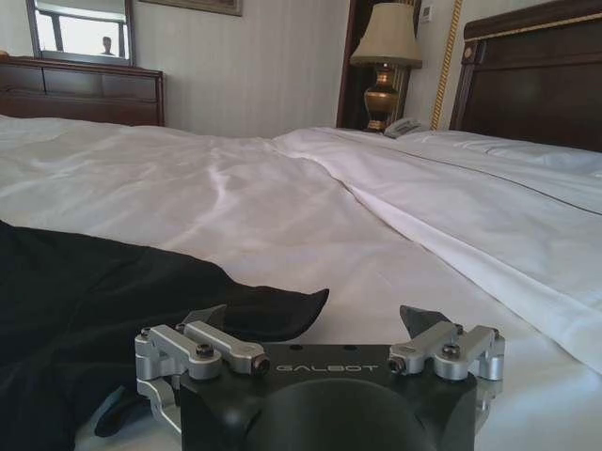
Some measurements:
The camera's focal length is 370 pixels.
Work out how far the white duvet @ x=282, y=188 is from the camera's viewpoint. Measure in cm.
59.8
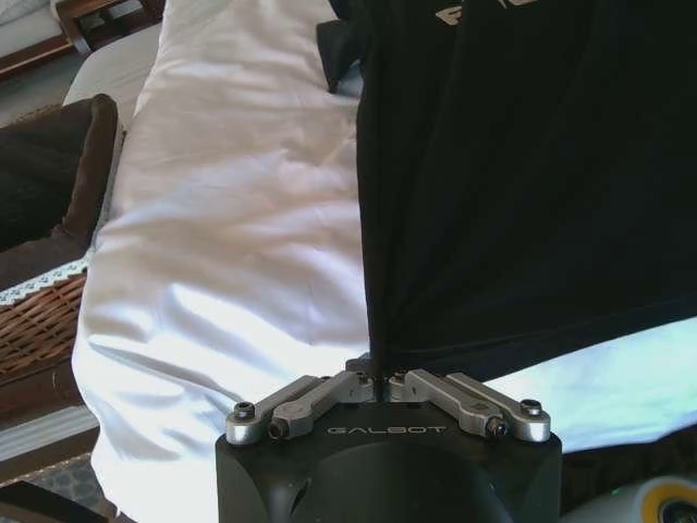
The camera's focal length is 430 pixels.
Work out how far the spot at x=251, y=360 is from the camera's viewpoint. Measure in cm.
29.8
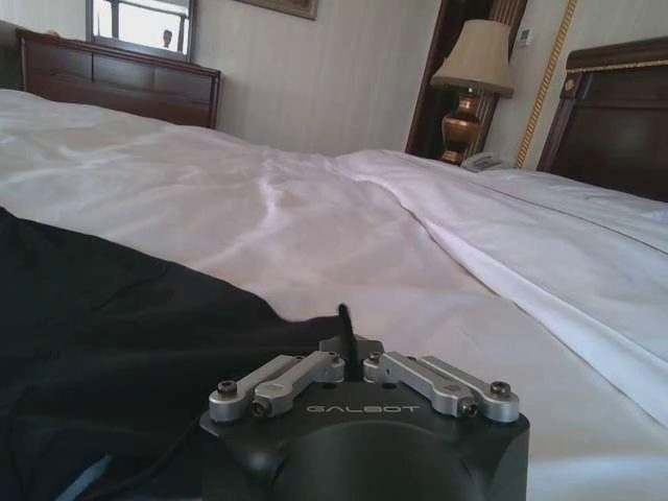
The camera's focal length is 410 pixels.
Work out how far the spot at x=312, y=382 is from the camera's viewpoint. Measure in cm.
14.2
